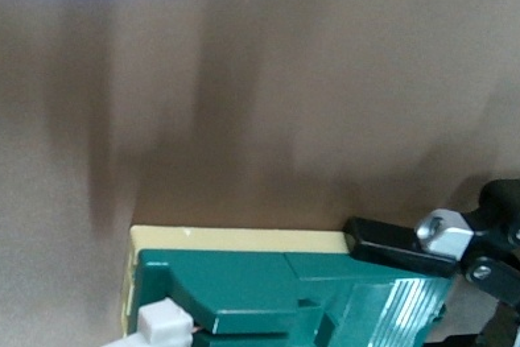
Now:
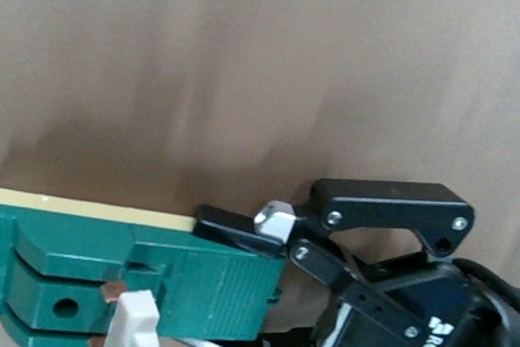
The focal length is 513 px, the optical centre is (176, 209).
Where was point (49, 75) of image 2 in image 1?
[188, 99]
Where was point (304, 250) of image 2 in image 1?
[485, 269]
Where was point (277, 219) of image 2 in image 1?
[451, 235]
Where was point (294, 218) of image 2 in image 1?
[472, 233]
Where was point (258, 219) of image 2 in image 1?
[422, 233]
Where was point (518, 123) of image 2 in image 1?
out of view
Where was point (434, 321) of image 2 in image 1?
out of view
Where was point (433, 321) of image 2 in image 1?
out of view
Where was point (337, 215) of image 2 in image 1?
out of view
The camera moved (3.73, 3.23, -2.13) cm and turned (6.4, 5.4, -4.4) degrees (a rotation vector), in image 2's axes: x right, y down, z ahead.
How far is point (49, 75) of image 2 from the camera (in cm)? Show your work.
In image 1: (188, 99)
Lens distortion: small
With the camera's turn undone = (188, 99) rotated by (-6.4, -5.4, 4.4) degrees = (146, 157)
Shift in x = 146 - 49 = 97 px
Pixels from centre = 146 - 176 = -30 px
Depth = (focal length · move right - pixels from centre · move ahead) / shift = (513 · 3.73 - (-30) · (-2.13)) / 97 = (1913.49 - 63.9) / 97 = 1849.59 / 97 = 19.1 cm
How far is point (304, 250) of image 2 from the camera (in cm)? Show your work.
In image 1: (485, 269)
Lens distortion: small
With the camera's turn undone = (485, 269) rotated by (-6.4, -5.4, 4.4) degrees = (421, 345)
Shift in x = 421 - 304 = 117 px
Pixels from centre = 421 - 176 = 245 px
Depth = (focal length · move right - pixels from centre · move ahead) / shift = (513 · 3.73 - 245 · (-2.13)) / 117 = (1913.49 - (-521.85)) / 117 = 2435.34 / 117 = 20.8 cm
